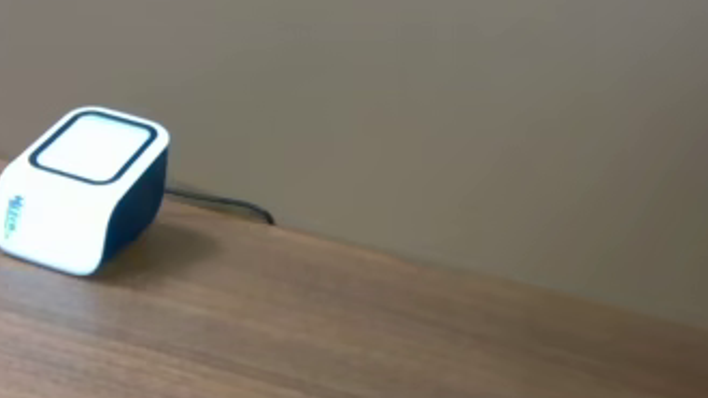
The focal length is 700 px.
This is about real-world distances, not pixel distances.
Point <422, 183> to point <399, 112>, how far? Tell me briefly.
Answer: Close to 2.6 inches.
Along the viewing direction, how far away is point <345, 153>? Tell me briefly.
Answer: Point <345, 153> sits about 24.1 inches away.
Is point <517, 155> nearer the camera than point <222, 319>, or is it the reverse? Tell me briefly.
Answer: Looks like point <222, 319>.
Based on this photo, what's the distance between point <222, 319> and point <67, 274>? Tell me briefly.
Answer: 4.6 inches
